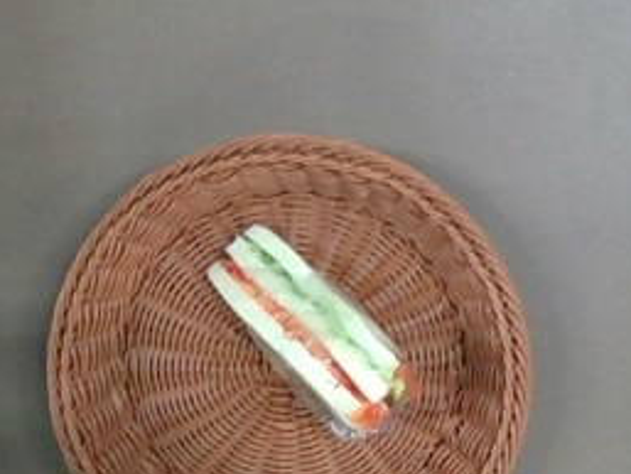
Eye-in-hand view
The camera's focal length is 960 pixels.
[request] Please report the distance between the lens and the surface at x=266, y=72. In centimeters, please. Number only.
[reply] 61.4
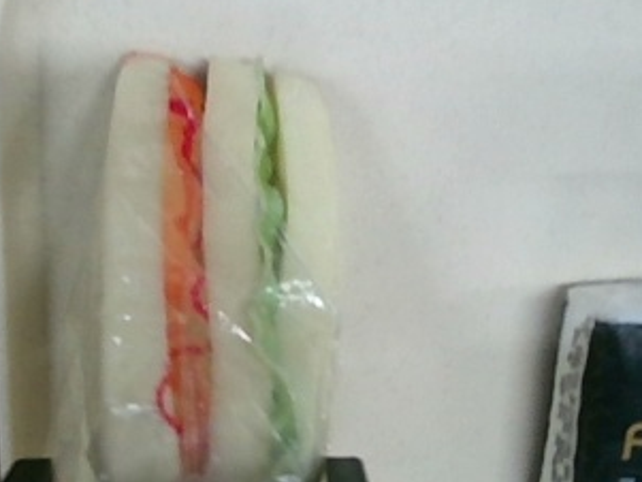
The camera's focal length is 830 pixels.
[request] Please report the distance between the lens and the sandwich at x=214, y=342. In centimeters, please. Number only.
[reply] 14.9
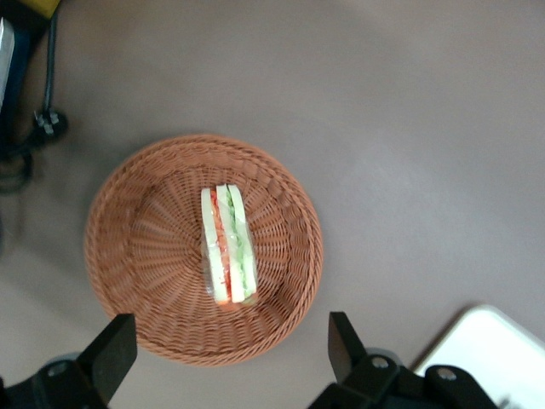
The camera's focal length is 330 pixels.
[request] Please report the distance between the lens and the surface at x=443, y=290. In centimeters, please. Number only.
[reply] 47.0
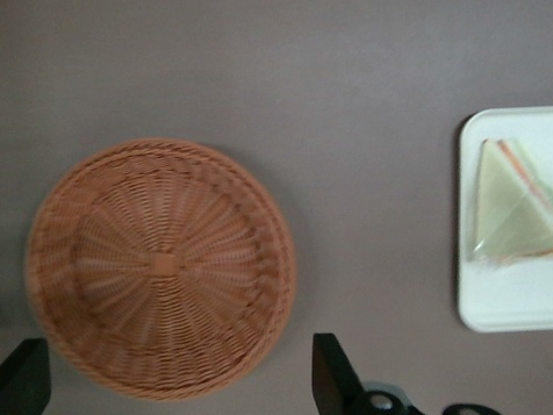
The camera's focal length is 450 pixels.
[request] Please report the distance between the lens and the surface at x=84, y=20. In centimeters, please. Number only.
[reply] 49.1
